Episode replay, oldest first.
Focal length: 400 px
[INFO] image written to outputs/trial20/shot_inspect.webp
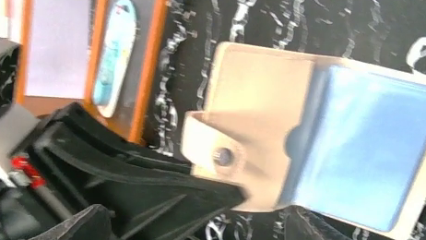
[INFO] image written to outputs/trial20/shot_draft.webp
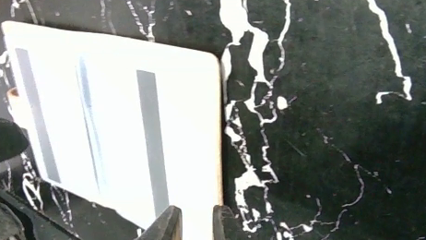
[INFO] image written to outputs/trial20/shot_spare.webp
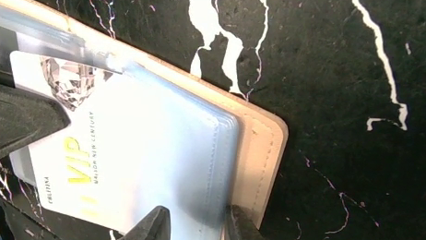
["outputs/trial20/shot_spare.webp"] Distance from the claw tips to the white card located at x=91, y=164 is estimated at 6 cm.
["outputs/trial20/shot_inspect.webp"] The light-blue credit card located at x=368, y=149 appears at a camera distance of 25 cm.
